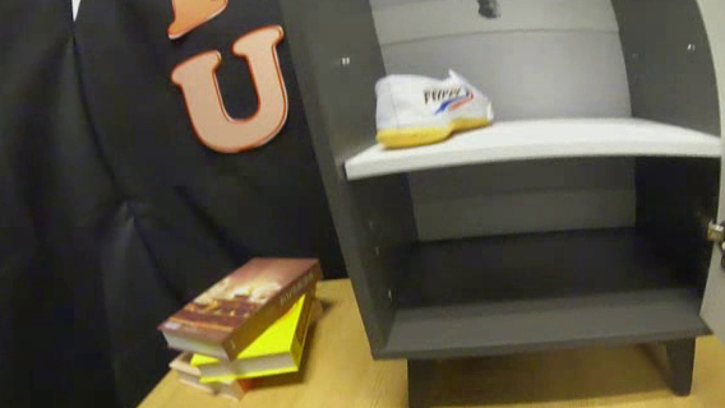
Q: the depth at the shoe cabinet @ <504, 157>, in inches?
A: 12 inches
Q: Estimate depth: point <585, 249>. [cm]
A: 49 centimetres
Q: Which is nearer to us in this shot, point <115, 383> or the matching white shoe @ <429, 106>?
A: The matching white shoe @ <429, 106>
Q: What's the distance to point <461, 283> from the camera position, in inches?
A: 18 inches
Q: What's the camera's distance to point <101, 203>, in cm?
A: 90 centimetres
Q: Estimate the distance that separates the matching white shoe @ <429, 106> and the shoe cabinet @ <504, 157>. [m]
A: 0.09 metres
